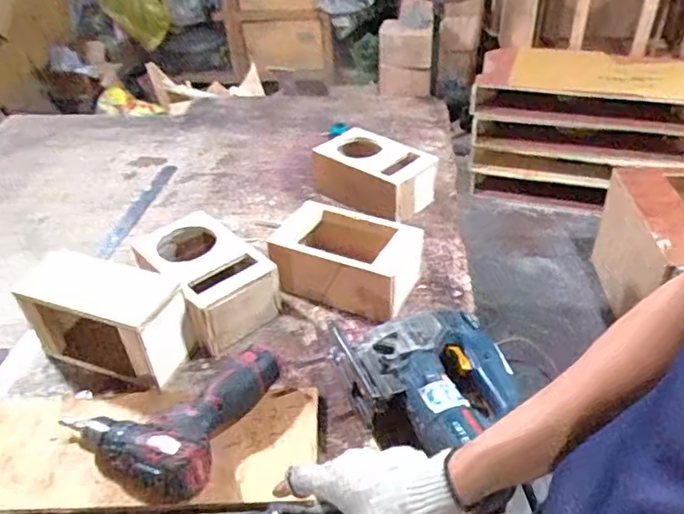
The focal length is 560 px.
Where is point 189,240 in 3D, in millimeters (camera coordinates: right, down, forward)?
(-230, -25, 847)

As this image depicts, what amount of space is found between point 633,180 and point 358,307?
1.220 m

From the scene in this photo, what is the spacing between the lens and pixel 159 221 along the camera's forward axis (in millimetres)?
1008

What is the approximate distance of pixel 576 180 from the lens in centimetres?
203.9

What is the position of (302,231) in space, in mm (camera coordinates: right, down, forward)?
(-57, -37, 816)

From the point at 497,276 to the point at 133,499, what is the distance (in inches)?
58.27

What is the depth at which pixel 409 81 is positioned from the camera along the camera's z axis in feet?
8.517

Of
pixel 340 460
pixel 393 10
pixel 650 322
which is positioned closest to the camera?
pixel 650 322

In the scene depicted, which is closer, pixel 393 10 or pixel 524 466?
pixel 524 466

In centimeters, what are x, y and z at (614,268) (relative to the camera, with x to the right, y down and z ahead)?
(81.8, 3.3, 168.9)

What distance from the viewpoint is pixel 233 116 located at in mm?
1306

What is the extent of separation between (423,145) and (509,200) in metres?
1.089

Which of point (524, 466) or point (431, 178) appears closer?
point (524, 466)

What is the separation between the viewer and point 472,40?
7.996ft

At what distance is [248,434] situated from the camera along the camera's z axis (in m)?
0.628

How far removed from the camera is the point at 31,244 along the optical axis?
3.145ft

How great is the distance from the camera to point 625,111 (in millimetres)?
1922

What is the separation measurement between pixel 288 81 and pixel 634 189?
1547mm

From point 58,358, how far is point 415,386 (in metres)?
0.473

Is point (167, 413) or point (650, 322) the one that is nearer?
point (650, 322)

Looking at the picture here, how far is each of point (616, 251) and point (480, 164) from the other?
62.6 cm

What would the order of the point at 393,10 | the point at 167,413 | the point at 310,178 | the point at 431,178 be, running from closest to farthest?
the point at 167,413
the point at 431,178
the point at 310,178
the point at 393,10

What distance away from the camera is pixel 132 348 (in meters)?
0.659
